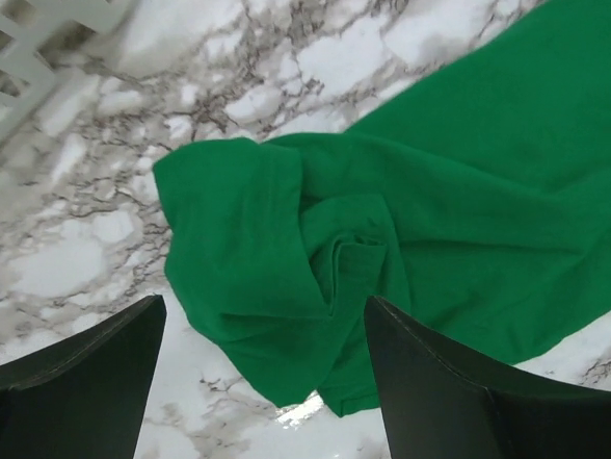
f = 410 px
The green fabric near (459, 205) — how far ahead of the fingertips along the approach axis?
a. 4.0 centimeters b. 8.7 centimeters
b

can u tell if the green fabric is left or right of gripper
a. right b. left
a

